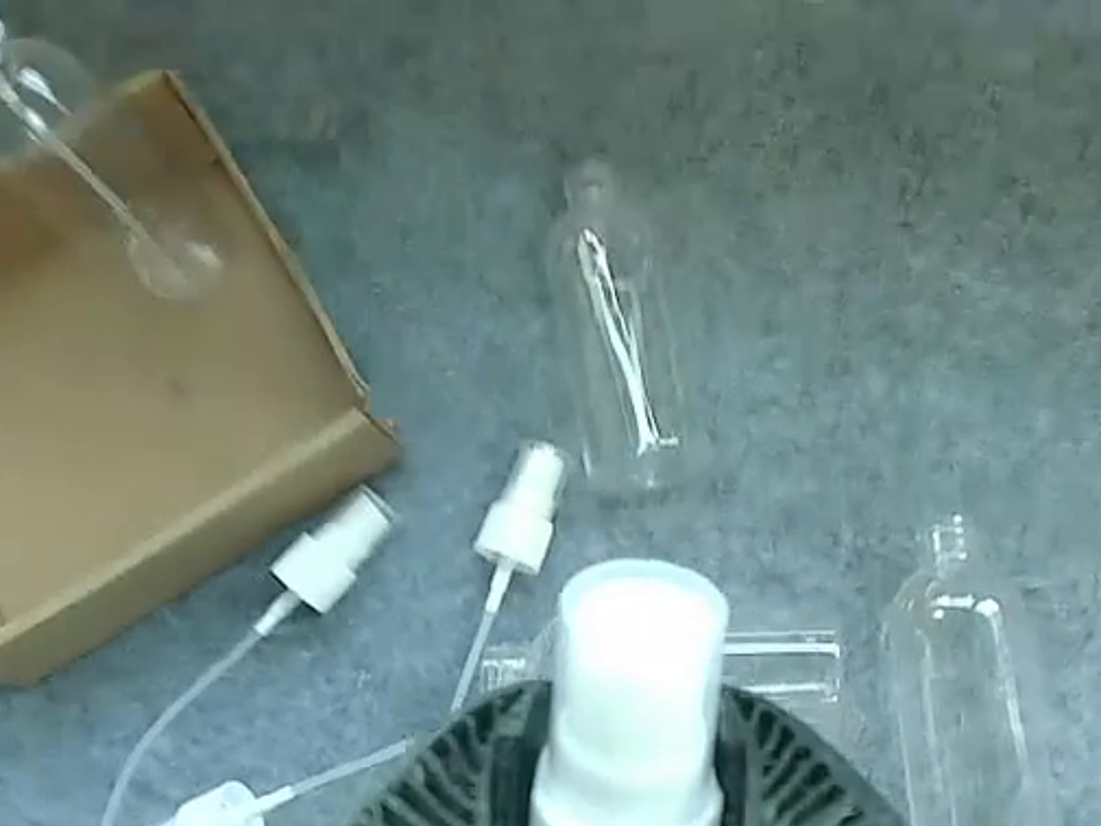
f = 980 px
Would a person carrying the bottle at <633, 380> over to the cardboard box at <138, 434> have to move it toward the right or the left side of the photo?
left

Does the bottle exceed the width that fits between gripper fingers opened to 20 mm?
yes

